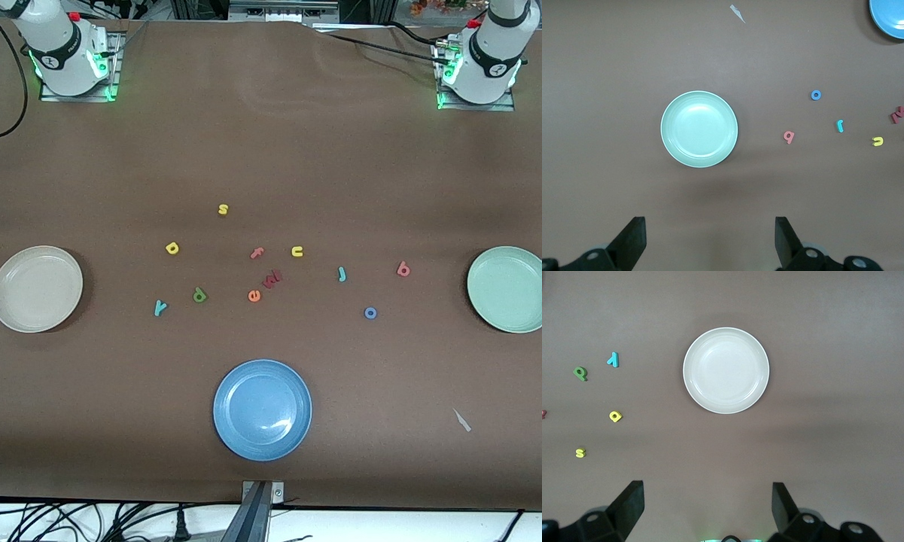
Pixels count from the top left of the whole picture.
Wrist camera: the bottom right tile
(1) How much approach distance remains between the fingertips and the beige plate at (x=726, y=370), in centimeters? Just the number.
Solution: 37.4
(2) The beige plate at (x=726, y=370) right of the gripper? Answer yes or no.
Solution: Yes.
